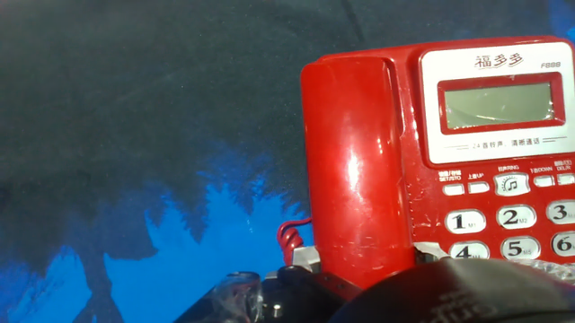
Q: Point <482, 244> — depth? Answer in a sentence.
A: The distance from the camera to point <482, 244> is 9.4 inches.
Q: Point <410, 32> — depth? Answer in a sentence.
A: The distance from the camera to point <410, 32> is 12.6 inches.
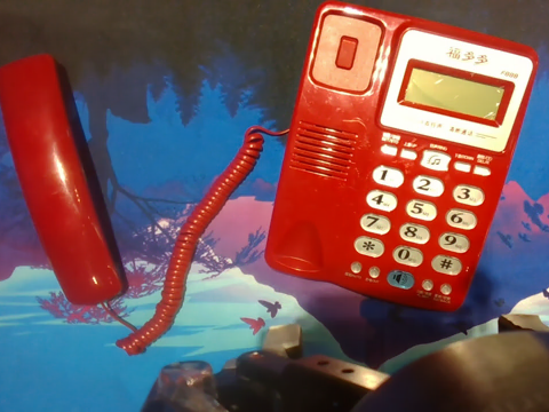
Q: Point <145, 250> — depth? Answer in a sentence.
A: The distance from the camera to point <145, 250> is 17.2 inches.
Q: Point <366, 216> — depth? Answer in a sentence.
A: The distance from the camera to point <366, 216> is 15.2 inches.
